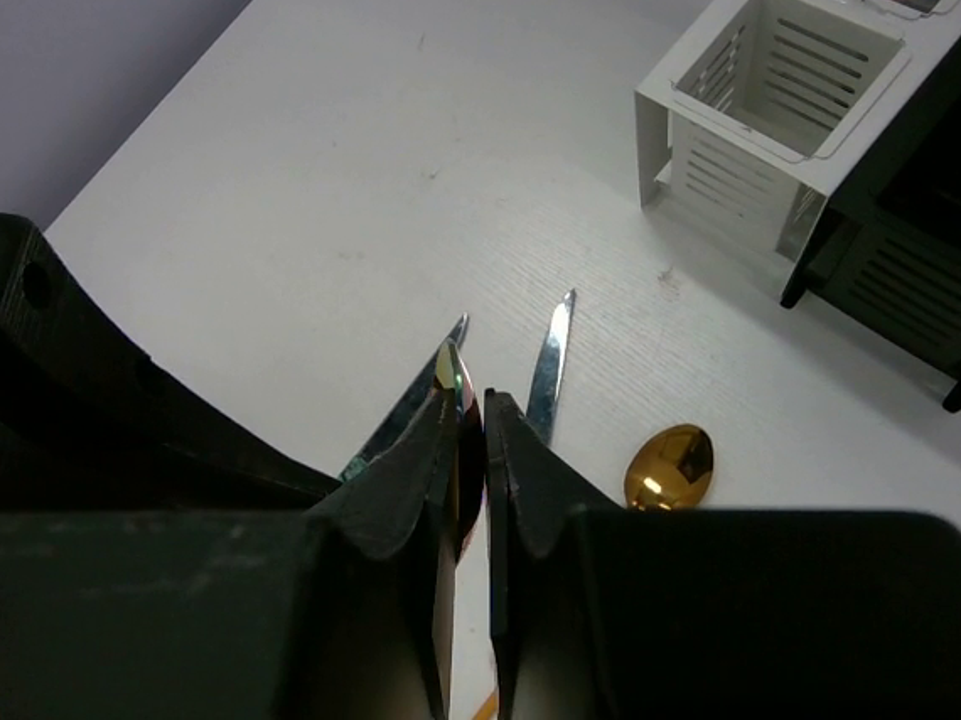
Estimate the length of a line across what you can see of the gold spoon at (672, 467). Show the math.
Physical size ~ 4.7 cm
Endpoints: (629, 467), (712, 467)
Size in pixels = 712 - 629 = 83 px
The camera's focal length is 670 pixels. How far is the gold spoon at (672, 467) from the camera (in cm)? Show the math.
Depth = focal length * physical size / size in pixels = 670 * 4.7 / 83 = 37.9 cm
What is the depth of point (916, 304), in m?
0.32
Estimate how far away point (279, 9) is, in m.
0.62
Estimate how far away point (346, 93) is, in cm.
55.8
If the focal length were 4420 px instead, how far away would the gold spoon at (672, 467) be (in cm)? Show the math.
Depth = focal length * physical size / size in pixels = 4420 * 4.7 / 83 = 250.3 cm
